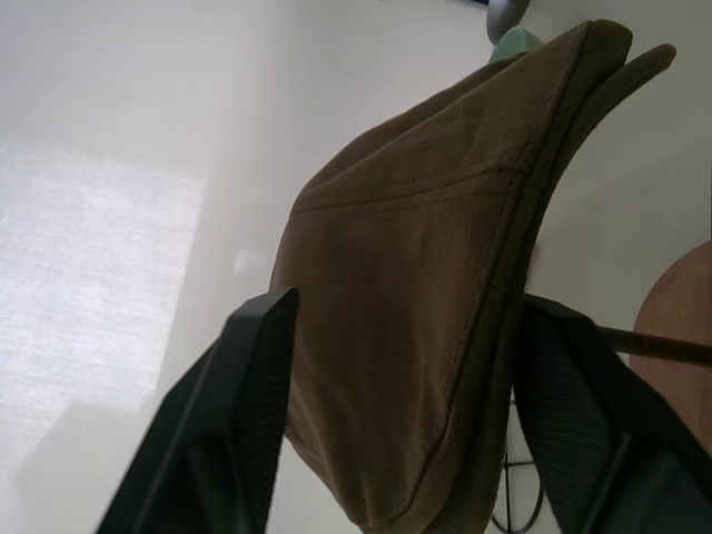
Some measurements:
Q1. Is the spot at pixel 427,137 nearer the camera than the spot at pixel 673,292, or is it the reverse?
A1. spot at pixel 427,137

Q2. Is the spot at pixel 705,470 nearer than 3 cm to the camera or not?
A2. No

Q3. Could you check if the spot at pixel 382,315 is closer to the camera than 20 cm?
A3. Yes

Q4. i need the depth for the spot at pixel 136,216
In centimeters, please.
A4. 67.9

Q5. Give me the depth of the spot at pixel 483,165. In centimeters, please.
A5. 8.9

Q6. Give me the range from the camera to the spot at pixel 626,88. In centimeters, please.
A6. 8.7

